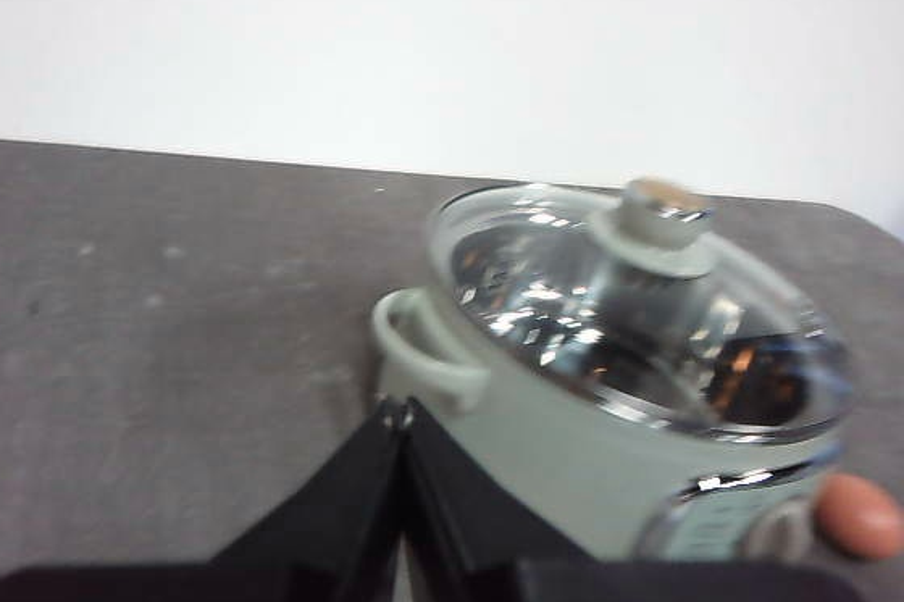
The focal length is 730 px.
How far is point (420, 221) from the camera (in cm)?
75.4
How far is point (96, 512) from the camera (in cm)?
37.6
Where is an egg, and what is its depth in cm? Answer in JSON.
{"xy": [859, 515], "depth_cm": 45.8}
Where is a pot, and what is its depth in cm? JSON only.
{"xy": [630, 370], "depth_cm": 50.5}
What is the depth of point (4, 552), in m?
0.35
